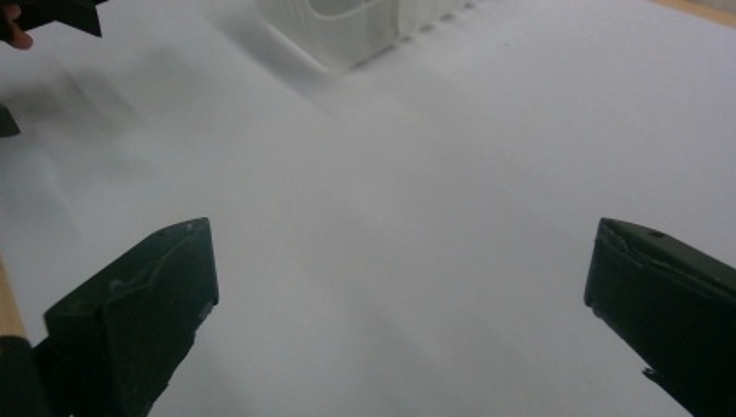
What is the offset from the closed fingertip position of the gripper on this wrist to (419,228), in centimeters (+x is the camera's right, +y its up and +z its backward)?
(2.1, -0.5, -10.7)

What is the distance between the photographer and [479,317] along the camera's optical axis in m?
0.189

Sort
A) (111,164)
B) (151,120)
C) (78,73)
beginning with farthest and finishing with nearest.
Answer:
(78,73), (151,120), (111,164)

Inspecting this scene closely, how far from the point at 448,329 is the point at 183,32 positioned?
0.355 meters

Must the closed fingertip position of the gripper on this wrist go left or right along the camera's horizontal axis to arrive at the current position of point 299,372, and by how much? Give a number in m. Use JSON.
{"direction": "left", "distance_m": 0.041}

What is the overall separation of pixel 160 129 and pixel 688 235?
13.67 inches

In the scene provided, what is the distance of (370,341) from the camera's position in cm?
18.7

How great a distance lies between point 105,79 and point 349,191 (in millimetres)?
253

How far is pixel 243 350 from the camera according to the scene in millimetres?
189

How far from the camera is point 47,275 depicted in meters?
0.220

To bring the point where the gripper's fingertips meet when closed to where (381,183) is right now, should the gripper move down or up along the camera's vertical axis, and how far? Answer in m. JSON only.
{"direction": "up", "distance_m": 0.022}

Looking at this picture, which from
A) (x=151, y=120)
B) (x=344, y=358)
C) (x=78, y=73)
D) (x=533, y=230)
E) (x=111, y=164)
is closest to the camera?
(x=344, y=358)

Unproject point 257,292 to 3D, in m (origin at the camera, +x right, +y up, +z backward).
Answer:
(-0.060, -0.046, -0.205)

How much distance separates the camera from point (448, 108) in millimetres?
272

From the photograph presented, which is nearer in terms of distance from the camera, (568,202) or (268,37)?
(568,202)

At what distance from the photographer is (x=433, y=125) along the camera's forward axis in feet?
0.866

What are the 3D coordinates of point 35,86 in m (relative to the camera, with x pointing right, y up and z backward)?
(-0.286, 0.105, -0.324)

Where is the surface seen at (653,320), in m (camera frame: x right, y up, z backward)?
(0.053, -0.021, -0.069)

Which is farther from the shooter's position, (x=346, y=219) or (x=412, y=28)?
(x=412, y=28)

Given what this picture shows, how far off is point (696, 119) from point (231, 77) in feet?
1.115

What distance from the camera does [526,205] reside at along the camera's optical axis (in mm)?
222

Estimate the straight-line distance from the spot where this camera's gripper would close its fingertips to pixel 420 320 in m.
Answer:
0.094

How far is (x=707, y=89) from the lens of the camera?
0.263 meters

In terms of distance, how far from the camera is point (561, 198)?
0.223m

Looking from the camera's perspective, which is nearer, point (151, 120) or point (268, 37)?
point (151, 120)

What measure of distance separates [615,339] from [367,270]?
0.125m

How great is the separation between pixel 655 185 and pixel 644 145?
0.033 m
